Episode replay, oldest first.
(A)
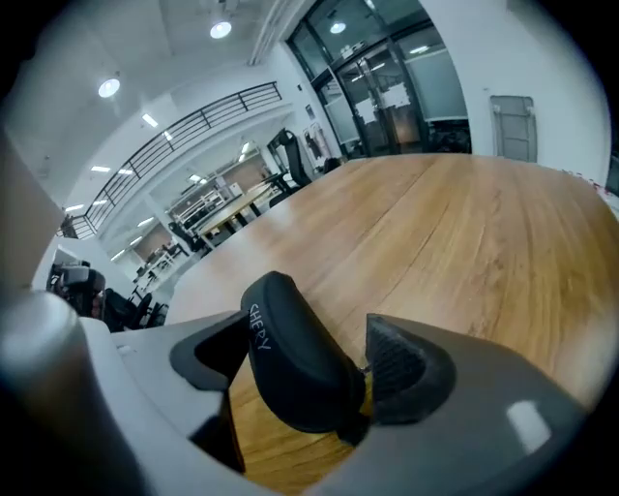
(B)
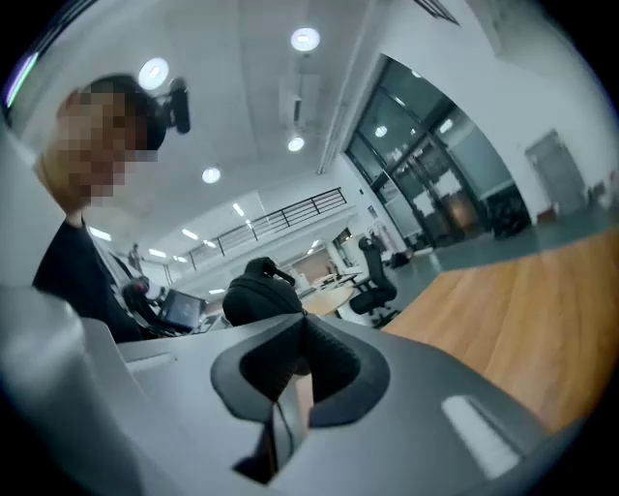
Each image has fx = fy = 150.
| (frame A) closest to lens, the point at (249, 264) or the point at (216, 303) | the point at (216, 303) |
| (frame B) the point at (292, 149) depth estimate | 4.04 m |
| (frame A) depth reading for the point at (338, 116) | 3.10 m |
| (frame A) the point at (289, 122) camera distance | 4.11 m |
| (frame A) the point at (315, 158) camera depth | 4.38 m |
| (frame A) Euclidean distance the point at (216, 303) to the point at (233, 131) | 4.72 m |
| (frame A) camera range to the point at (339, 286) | 0.16 m |
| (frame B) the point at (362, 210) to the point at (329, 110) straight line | 3.38 m |
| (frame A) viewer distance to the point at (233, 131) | 3.20 m |
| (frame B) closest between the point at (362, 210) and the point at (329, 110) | the point at (329, 110) |
